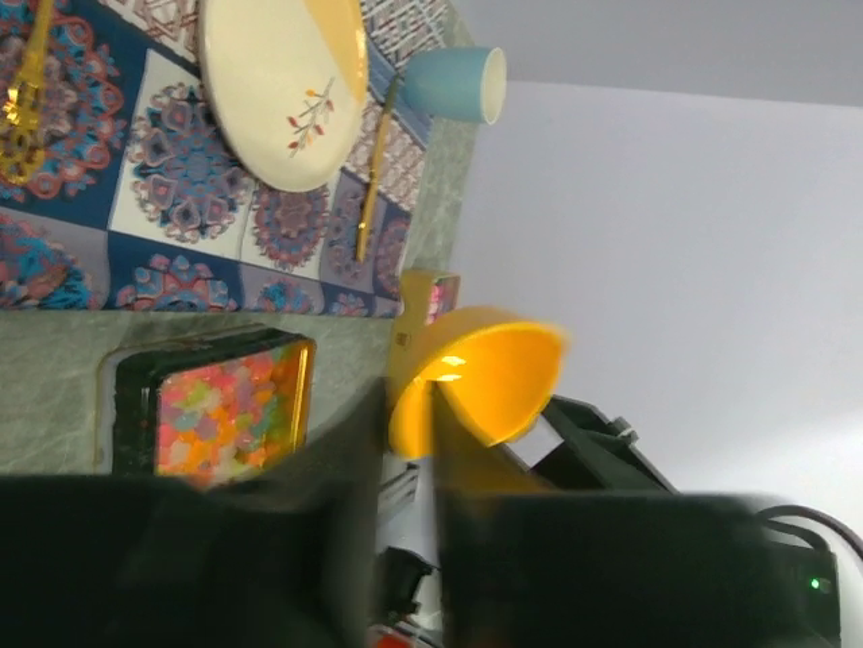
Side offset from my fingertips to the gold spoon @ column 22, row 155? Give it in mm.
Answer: left by 207
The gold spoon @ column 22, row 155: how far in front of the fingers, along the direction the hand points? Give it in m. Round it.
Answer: 0.16
